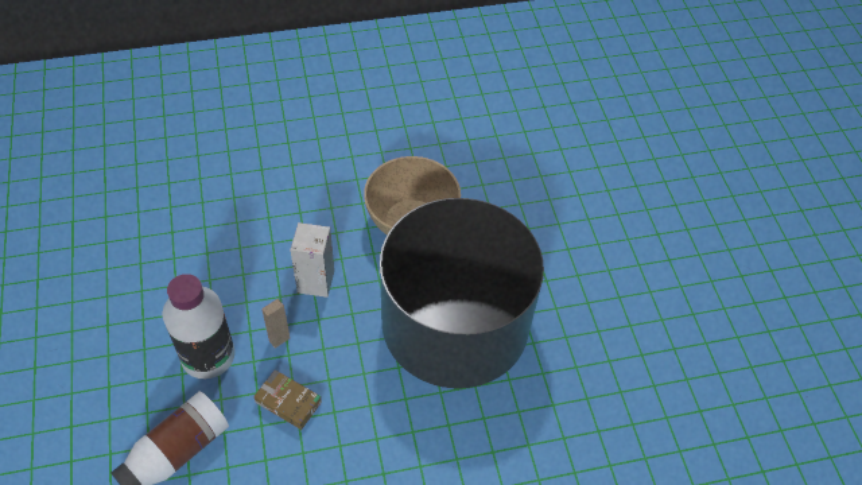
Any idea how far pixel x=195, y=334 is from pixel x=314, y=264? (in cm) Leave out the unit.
13.9
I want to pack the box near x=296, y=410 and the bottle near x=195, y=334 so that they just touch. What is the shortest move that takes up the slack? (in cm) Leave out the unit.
4.5
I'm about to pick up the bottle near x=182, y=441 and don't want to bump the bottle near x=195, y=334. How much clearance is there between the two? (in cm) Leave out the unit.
2.7
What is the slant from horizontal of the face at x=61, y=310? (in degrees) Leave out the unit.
0
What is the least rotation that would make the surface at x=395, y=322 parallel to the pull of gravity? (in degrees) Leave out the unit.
0
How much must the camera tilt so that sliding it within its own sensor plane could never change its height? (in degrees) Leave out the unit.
35
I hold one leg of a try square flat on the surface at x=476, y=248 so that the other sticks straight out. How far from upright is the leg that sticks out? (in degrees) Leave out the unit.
90
